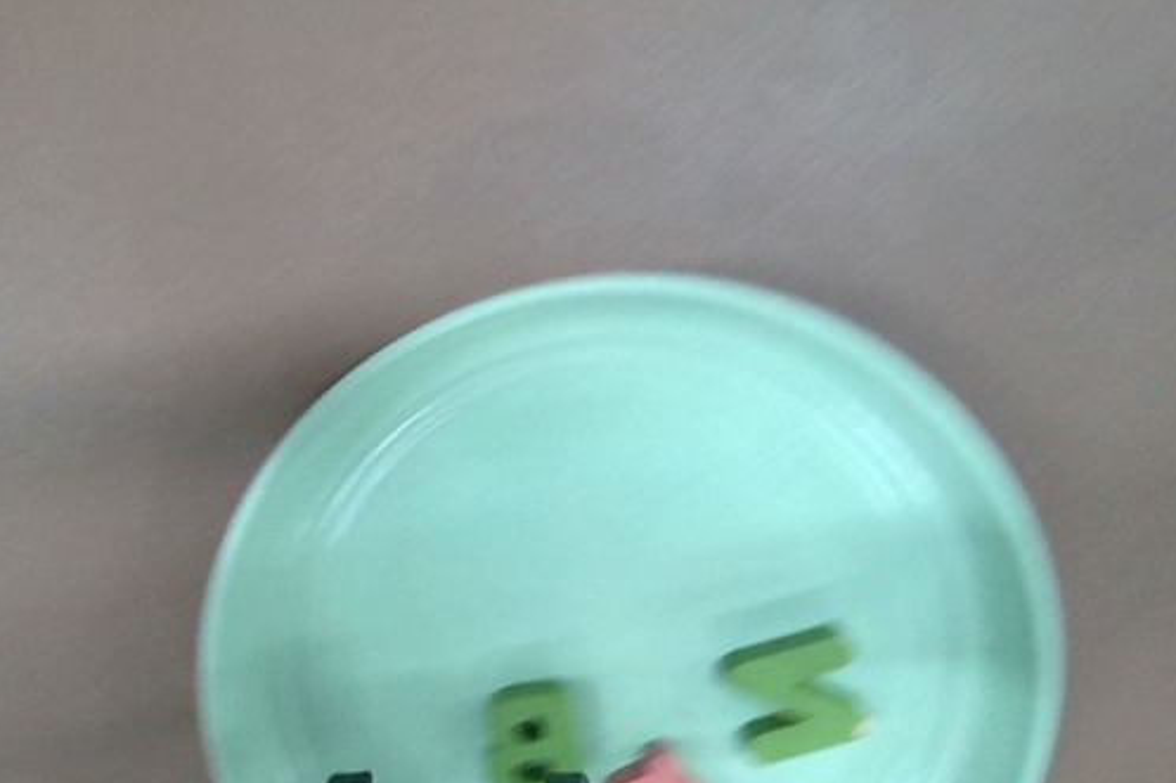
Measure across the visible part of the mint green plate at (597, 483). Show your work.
Real size ≈ 18.9 cm
Opposite edges: (231, 529), (1061, 659)
Apparent size = sqrt((1061 - 231)^2 + (659 - 529)^2) = 840 px
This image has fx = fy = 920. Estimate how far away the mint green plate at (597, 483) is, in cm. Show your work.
Distance from the camera = focal length * real size / apparent size = 920 * 18.9 / 840 = 20.7 cm
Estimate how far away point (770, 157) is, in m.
0.209
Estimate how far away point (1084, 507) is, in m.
0.224
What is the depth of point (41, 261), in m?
0.223
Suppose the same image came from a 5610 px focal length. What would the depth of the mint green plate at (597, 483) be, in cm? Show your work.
Distance from the camera = focal length * real size / apparent size = 5610 * 18.9 / 840 = 126.2 cm
